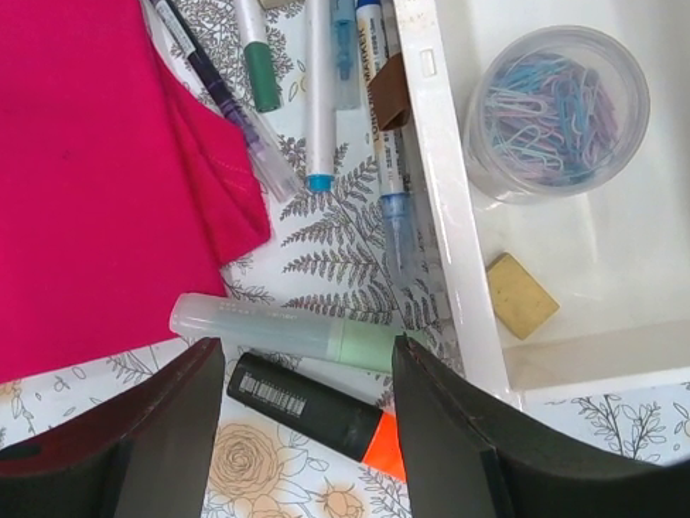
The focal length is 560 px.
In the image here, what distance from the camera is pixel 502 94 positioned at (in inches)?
8.59

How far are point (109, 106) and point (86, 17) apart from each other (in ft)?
0.14

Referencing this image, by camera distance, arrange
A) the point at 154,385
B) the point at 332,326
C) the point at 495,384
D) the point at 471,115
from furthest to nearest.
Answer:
the point at 332,326 → the point at 471,115 → the point at 495,384 → the point at 154,385

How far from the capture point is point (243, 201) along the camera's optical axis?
263 millimetres

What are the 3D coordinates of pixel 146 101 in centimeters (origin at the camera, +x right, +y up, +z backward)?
(-9.3, 7.4, -25.6)

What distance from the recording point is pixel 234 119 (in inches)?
10.38

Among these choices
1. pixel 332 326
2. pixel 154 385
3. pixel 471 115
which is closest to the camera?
pixel 154 385

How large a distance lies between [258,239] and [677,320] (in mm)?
197

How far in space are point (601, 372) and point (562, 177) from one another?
0.07 m

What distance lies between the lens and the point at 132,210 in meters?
0.26

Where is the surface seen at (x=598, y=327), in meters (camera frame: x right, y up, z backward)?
(0.118, -0.032, -0.264)

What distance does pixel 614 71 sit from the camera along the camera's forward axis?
0.20m

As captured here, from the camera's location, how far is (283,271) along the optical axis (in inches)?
10.75

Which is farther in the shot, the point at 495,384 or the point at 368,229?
the point at 368,229

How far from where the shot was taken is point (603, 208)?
0.860 ft

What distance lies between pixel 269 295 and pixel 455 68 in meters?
0.14

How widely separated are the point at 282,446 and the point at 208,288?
0.09 m

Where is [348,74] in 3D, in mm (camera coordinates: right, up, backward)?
(1, 87, -265)

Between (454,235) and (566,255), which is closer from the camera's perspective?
(454,235)

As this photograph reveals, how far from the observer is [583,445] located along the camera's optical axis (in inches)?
3.16

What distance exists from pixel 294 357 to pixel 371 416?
0.05m

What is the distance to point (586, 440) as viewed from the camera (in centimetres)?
26.5

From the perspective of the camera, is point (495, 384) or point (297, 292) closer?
point (495, 384)
